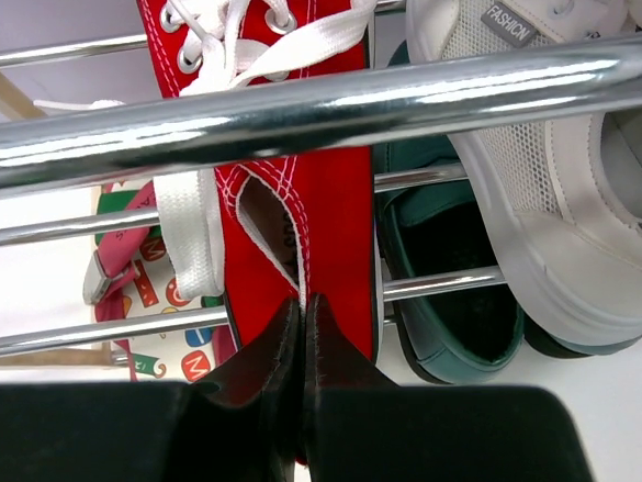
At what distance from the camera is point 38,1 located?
11.50 inches

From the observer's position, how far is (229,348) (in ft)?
1.090

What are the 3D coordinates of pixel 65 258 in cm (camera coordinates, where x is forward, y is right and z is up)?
(41.6, -24.7, -1.7)

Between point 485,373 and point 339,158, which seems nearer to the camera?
point 339,158

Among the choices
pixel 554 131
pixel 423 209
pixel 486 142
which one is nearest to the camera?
pixel 554 131

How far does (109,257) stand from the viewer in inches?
12.25

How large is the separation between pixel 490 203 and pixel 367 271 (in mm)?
81

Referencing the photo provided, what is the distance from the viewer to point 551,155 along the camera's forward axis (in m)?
0.163

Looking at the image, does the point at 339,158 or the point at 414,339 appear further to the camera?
the point at 414,339

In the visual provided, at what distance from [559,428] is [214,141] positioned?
5.0 centimetres

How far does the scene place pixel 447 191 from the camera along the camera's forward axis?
0.987ft

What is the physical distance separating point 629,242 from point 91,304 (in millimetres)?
317

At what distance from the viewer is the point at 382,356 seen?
0.384 meters

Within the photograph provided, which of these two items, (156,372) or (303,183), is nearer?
(303,183)

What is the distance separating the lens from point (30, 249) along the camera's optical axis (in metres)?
0.419

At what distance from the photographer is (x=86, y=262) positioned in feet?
1.357

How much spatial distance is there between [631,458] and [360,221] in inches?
14.49

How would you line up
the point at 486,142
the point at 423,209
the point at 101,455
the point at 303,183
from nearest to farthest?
the point at 101,455
the point at 303,183
the point at 486,142
the point at 423,209

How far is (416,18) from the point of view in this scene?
22.7cm

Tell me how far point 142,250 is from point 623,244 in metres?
0.325

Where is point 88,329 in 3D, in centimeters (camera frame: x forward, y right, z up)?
(20.8, -11.3, -4.3)

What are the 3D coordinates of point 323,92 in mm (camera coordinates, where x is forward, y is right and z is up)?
(57, 0, 19)

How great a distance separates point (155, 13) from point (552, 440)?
0.168 m
